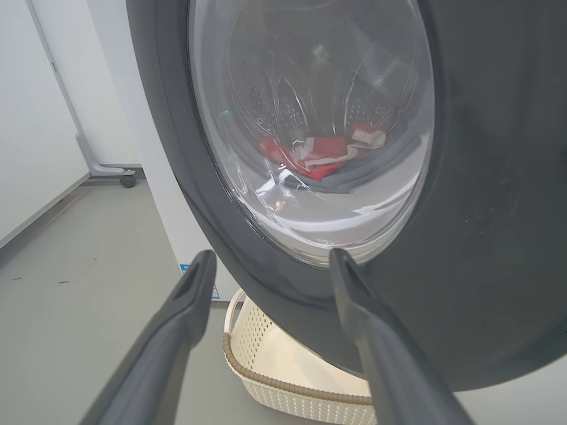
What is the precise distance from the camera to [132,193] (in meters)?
1.000

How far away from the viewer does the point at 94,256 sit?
29.32 inches

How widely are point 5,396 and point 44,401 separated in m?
0.080

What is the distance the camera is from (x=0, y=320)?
22.69 inches

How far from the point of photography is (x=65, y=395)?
0.457 metres

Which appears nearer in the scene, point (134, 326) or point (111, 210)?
point (134, 326)

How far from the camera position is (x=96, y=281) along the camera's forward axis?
67.2cm

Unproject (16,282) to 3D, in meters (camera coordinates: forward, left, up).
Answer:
(0.668, 0.681, -0.178)

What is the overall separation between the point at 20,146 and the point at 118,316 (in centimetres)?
61.5

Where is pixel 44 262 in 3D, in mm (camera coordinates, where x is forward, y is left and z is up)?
(724, 648, -136)

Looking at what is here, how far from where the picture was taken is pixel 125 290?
2.137 ft

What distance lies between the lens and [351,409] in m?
0.349

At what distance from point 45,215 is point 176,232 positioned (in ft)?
2.395

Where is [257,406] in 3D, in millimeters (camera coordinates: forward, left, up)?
(456, 43, -322)

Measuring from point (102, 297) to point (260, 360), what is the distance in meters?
0.403

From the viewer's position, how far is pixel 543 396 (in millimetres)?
452

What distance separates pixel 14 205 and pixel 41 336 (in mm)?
456

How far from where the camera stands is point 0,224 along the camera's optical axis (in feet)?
2.417

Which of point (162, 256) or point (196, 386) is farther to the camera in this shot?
point (162, 256)

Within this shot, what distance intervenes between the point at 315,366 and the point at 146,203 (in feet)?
2.448
